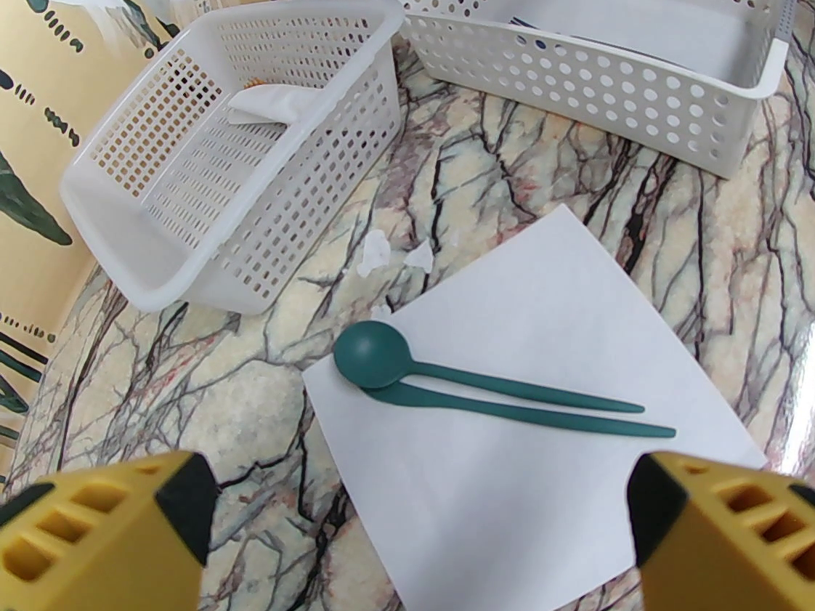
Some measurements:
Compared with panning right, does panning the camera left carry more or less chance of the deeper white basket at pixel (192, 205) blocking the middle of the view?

more

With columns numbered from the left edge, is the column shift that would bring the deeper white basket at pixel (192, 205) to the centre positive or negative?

positive

